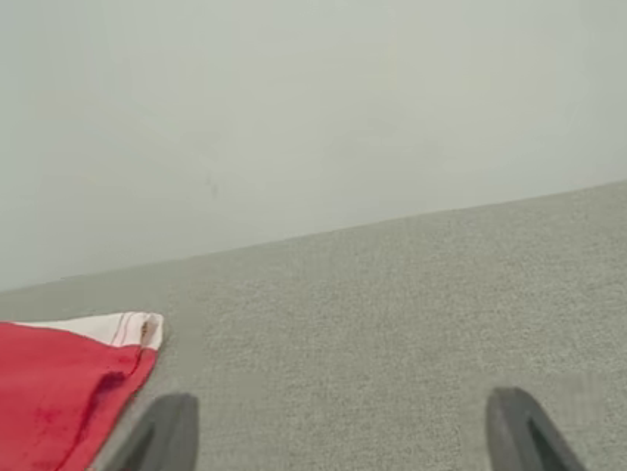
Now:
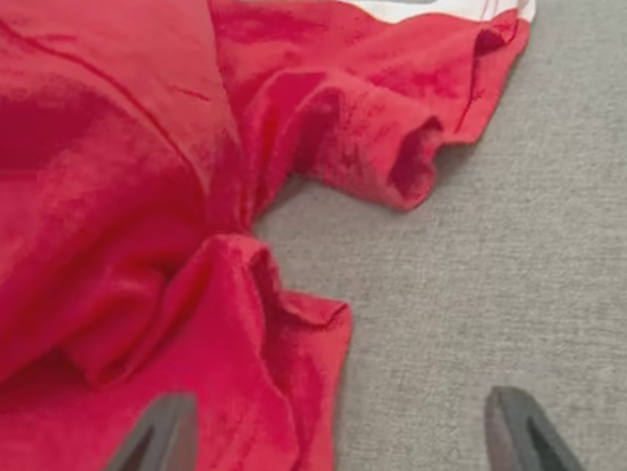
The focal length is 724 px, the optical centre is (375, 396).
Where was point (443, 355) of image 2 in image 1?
out of view
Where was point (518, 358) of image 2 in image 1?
out of view
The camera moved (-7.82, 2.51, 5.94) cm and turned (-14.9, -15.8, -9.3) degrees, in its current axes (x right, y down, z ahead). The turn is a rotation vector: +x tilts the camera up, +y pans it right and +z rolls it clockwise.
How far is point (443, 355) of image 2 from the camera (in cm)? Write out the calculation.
In image 1: out of view, so can't triangulate
Depth by eye ≈ 17.1 cm
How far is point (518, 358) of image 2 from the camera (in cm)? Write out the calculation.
In image 1: out of view, so can't triangulate
Depth by eye ≈ 16.5 cm
